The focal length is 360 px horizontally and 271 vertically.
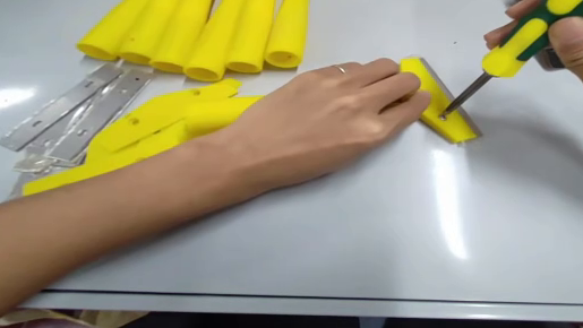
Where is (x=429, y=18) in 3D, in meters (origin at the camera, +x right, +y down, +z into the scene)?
(0.120, -0.170, 0.282)

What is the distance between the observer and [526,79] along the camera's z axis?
24.7 cm

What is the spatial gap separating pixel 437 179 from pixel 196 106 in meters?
0.189

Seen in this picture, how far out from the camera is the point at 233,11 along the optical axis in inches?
11.38

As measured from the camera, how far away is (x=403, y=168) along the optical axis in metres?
0.245

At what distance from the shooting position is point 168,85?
30.5 centimetres

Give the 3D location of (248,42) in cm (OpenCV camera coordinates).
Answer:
(-3.5, -12.5, 27.8)

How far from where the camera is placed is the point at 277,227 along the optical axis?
0.251 m

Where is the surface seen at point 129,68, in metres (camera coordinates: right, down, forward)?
(-0.131, -0.106, 0.317)

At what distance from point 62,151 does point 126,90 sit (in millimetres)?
70

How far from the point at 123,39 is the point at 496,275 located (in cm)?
34.2

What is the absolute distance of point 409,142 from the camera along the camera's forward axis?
9.82 inches

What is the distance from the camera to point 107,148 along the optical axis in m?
0.293

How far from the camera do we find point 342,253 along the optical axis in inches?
9.42

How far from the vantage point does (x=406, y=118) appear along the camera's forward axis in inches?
8.07
